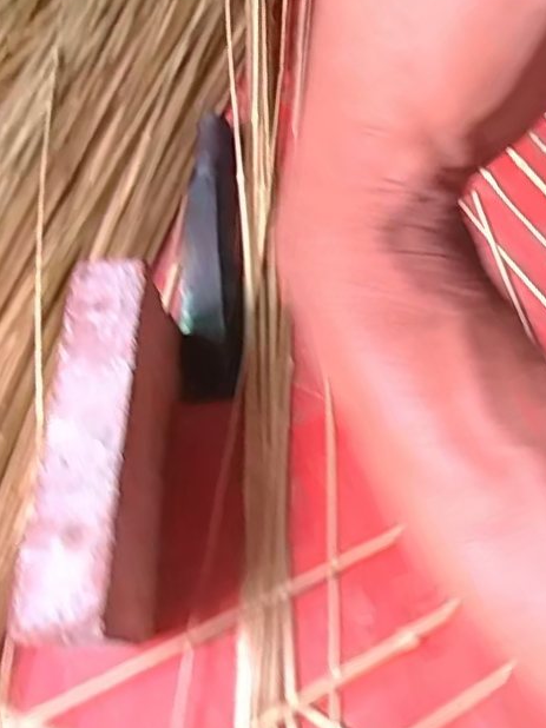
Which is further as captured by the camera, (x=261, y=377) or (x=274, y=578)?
(x=261, y=377)

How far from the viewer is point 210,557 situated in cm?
47.1

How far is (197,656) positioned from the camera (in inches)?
17.46

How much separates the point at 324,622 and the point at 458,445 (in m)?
0.296

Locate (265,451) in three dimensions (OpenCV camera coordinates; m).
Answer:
(-0.004, 0.061, 0.506)

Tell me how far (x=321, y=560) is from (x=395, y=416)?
0.953 feet

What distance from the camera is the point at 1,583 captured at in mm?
464

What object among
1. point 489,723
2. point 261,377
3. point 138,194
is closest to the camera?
point 489,723

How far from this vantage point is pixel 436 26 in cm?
16.5

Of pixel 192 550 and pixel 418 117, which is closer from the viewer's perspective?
pixel 418 117

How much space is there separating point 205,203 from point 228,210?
0.023m

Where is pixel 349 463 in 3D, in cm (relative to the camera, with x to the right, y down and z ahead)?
(5.6, 6.8, 49.5)

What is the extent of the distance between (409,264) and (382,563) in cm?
30.1

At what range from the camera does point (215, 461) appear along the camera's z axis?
502 millimetres

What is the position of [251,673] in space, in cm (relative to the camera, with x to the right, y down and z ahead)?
(-1.2, 18.2, 43.5)

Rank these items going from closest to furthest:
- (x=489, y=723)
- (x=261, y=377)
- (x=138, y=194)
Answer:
(x=489, y=723) → (x=261, y=377) → (x=138, y=194)

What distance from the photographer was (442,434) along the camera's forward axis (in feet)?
0.615

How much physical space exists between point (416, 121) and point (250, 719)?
36.8cm

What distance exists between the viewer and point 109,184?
0.596 metres

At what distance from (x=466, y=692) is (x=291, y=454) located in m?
0.181

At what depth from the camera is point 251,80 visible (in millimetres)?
654

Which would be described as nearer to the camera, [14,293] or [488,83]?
[488,83]

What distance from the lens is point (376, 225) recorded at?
20.9 cm
